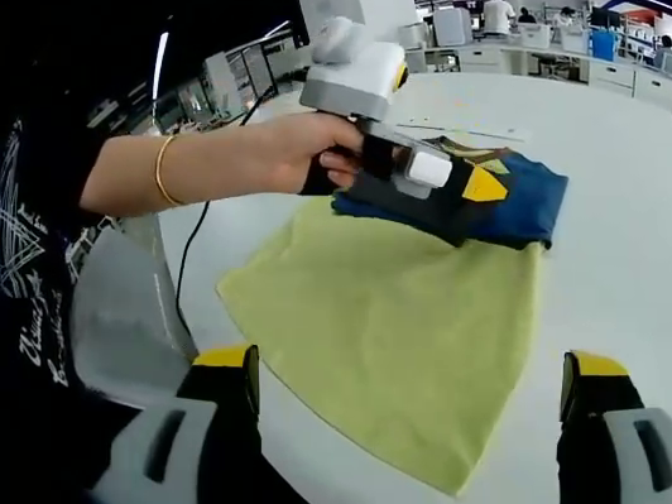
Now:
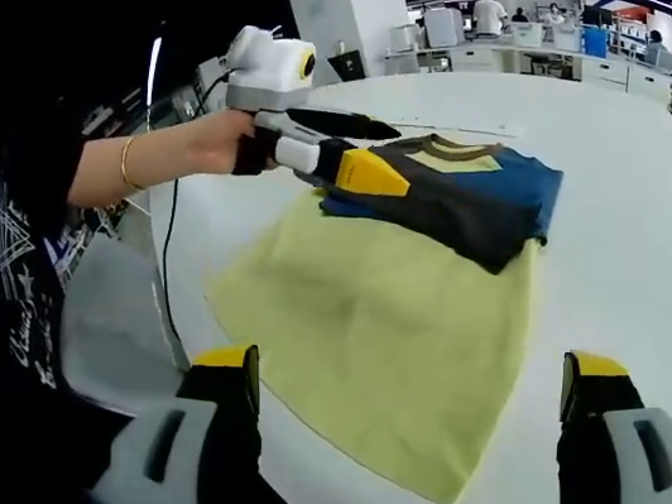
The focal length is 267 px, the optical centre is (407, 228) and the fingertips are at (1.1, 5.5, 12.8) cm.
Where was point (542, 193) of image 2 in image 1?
[547, 198]
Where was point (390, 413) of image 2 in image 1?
[400, 407]
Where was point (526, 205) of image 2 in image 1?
[532, 209]
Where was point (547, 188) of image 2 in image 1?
[552, 193]
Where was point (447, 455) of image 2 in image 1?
[454, 447]
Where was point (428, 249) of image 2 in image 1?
[437, 249]
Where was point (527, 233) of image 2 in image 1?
[532, 236]
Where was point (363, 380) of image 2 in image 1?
[374, 375]
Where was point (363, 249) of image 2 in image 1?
[374, 248]
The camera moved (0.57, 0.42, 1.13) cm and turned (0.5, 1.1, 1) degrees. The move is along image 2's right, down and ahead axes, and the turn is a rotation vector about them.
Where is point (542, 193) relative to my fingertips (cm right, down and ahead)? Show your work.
In image 1: (547, 198)
Lens distortion: too large to triangulate
Depth ≈ 28.5 cm
Right of the camera ≈ 15.9 cm
Down from the camera ≈ -4.1 cm
Offset = (right, down, depth) - fingertips = (15.9, -4.1, 28.5) - (1.1, 5.5, 12.8) = (14.8, -9.6, 15.7) cm
Would closing now pinch that exact spot? no
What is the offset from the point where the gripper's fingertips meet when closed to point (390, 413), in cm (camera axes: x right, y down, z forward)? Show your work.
In image 1: (400, 407)
Lens distortion: too large to triangulate
Depth ≈ 15.6 cm
Right of the camera ≈ -1.2 cm
Down from the camera ≈ 13.2 cm
Offset = (right, down, depth) - fingertips = (-1.2, 13.2, 15.6) - (1.1, 5.5, 12.8) = (-2.3, 7.7, 2.8) cm
Would closing now pinch that exact spot? no
